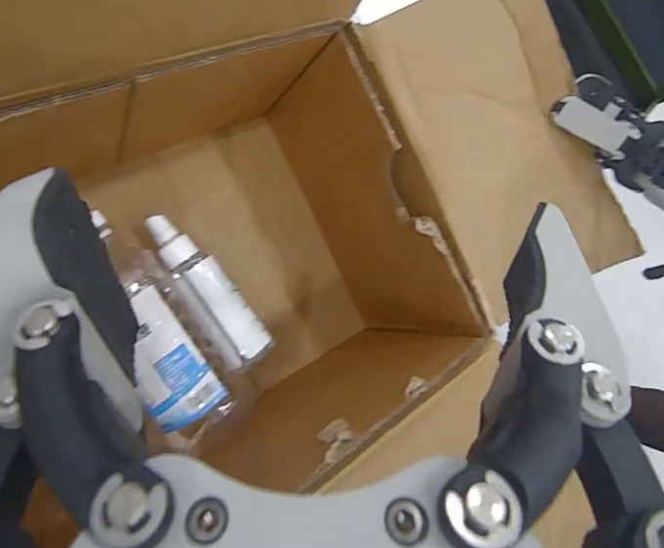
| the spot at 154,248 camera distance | 37.3 centimeters |
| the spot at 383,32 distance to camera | 29.2 centimeters |
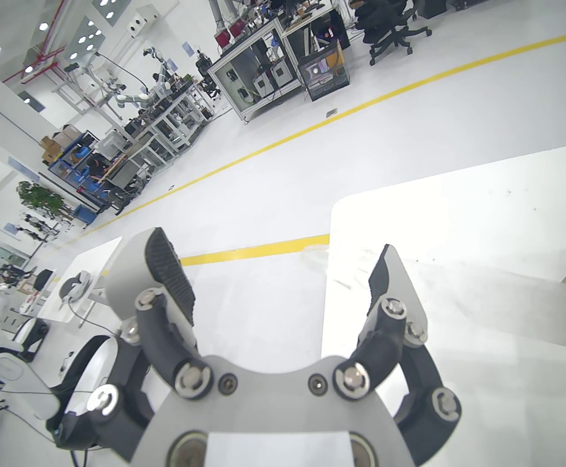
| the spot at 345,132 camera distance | 182.9 centimeters |
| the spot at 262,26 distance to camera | 232.8 centimeters |
